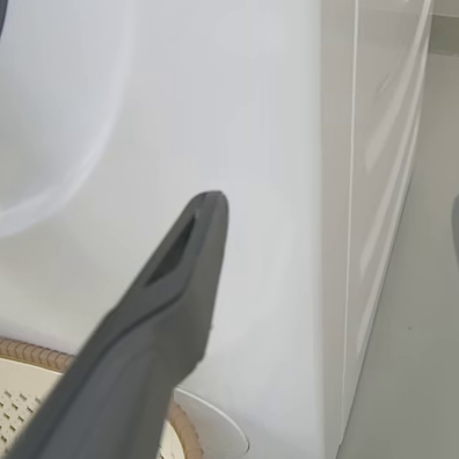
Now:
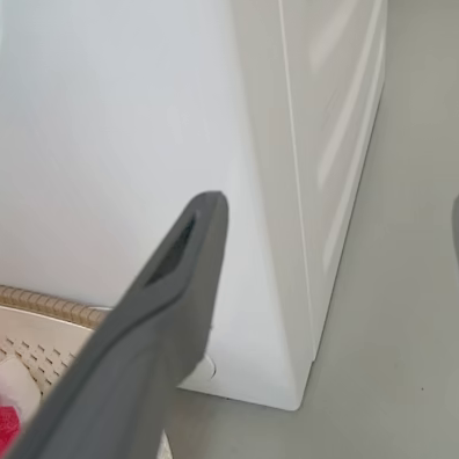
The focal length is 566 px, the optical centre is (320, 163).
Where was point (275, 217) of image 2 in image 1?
[332, 311]
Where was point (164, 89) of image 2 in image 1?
[251, 197]
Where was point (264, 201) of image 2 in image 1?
[326, 297]
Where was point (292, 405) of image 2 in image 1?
out of view
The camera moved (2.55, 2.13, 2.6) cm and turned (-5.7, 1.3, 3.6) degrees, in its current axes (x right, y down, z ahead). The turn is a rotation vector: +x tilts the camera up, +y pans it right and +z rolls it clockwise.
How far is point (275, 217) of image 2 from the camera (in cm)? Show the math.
Match in image 1: (332, 311)
Lens distortion: small
Corrected for the turn = (332, 311) rotated by (5.7, -1.3, -3.6) degrees = (326, 252)
Parallax in x = 326 - 275 = 51 px
Pixels from centre = 326 - 320 = 6 px
Depth = (focal length * move right - pixels from centre * move ahead) / parallax = (566 * 2.55 - 6 * 2.6) / 51 = (1443.3 - 15.6) / 51 = 1427.7 / 51 = 28.0 cm
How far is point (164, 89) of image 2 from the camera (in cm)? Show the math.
Match in image 1: (251, 197)
Lens distortion: small
Corrected for the turn = (251, 197) rotated by (5.7, -1.3, -3.6) degrees = (239, 145)
Parallax in x = 239 - 164 = 75 px
Pixels from centre = 239 - 320 = -81 px
Depth = (focal length * move right - pixels from centre * move ahead) / parallax = (566 * 2.55 - (-81) * 2.6) / 75 = (1443.3 - (-210.6)) / 75 = 1653.9 / 75 = 22.1 cm
